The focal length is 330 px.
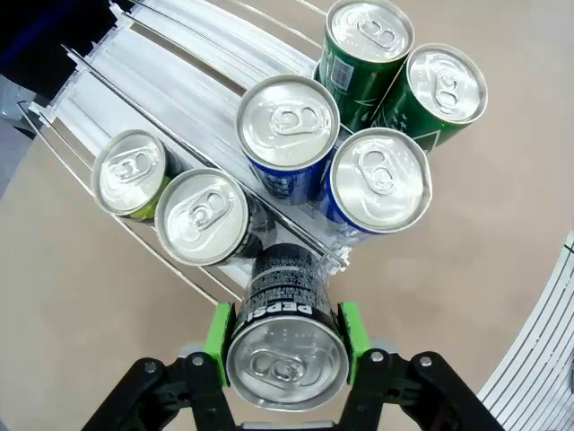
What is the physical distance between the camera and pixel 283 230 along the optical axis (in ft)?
0.943

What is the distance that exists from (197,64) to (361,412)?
1.091 feet

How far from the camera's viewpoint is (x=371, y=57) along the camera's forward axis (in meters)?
0.158

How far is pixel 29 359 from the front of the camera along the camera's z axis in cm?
28.3

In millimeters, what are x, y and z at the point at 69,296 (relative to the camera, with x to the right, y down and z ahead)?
(-240, 87, 289)

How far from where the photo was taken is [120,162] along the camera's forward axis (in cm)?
16.6

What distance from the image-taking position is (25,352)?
0.930 feet

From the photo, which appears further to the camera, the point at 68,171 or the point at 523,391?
the point at 523,391

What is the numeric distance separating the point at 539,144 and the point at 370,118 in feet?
0.794

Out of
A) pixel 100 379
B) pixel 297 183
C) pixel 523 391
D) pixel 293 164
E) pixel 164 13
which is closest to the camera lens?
pixel 293 164

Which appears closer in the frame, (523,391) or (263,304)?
(263,304)

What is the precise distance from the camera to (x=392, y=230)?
0.488 feet

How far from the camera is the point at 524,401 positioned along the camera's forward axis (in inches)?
15.45

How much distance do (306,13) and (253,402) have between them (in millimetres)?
360

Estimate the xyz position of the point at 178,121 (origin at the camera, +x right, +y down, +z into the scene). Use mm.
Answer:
(-109, -94, 297)

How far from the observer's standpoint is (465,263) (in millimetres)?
286

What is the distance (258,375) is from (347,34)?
0.177 m

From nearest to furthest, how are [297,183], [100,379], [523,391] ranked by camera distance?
[297,183] → [100,379] → [523,391]

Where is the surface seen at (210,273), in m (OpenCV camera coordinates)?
(-0.072, 0.052, 0.291)

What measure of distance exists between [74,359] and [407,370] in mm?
355

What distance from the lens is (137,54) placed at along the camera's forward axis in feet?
1.002

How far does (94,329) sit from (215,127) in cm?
24.8
